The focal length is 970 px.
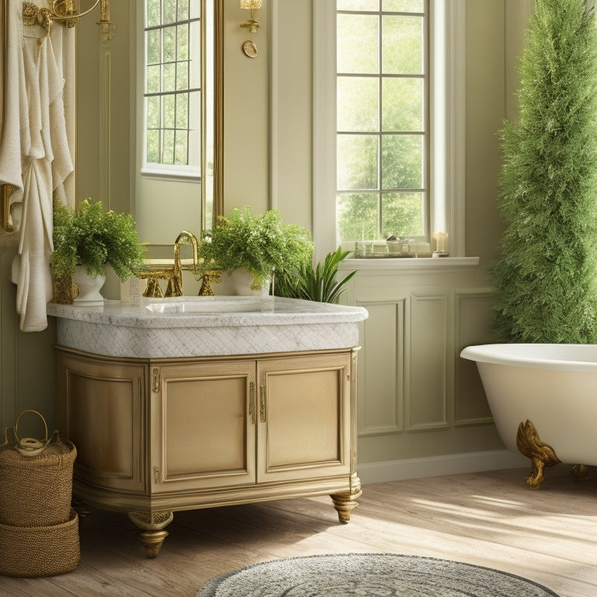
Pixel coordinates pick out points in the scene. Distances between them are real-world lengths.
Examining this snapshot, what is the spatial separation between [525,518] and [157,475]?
1561 mm

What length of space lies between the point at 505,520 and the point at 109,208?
2045mm

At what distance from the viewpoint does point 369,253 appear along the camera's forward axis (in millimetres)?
4680

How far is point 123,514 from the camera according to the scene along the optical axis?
402cm

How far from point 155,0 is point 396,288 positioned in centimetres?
172

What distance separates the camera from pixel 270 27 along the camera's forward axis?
169 inches

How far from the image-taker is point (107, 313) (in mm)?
3451

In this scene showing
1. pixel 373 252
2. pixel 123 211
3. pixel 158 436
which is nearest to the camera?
pixel 158 436

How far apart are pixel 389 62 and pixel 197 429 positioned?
226cm

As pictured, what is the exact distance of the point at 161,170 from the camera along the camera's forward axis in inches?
160

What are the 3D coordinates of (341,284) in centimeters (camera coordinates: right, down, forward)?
(19, -6, 430)

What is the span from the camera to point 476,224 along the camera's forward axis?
193 inches

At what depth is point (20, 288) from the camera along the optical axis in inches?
143

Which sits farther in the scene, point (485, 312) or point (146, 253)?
point (485, 312)

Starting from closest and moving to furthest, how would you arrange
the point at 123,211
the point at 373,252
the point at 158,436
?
the point at 158,436 → the point at 123,211 → the point at 373,252

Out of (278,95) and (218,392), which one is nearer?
(218,392)

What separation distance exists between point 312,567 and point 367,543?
37 centimetres

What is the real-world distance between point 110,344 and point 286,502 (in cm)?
124

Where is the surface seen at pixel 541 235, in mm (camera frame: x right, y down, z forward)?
(1140, -297, 4562)

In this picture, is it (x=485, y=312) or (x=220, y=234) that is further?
(x=485, y=312)

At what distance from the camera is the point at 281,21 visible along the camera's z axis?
4.35 m

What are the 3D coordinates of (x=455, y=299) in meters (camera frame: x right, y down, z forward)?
(0.78, 0.01, 4.82)

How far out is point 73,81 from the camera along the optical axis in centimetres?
383
